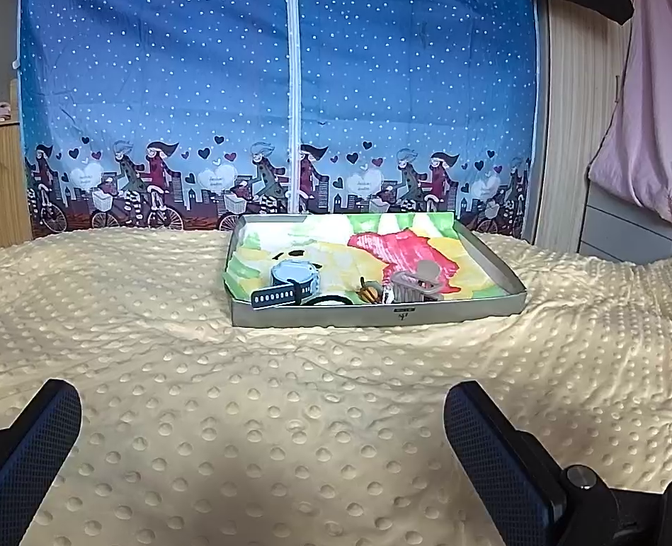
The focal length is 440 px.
Prompt: What depth would a depth sensor at the camera report for the point at (374, 68)?
Response: 104.0 cm

Prompt: What depth would a depth sensor at the camera report for the point at (609, 397)?
Response: 36.2 cm

Prompt: What depth would a depth sensor at the camera report for the point at (328, 175)?
Response: 110.1 cm

Prompt: What depth would a depth sensor at the camera report for the point at (197, 286)?
Response: 51.3 cm

Prompt: What depth would a depth sensor at the camera report for the point at (171, 309)?
Response: 45.1 cm

Prompt: What depth would a depth sensor at the camera report for the point at (442, 371)?
Response: 39.4 cm

Prompt: How far is the point at (297, 331) from where the picture was taken?
Response: 43.4 cm

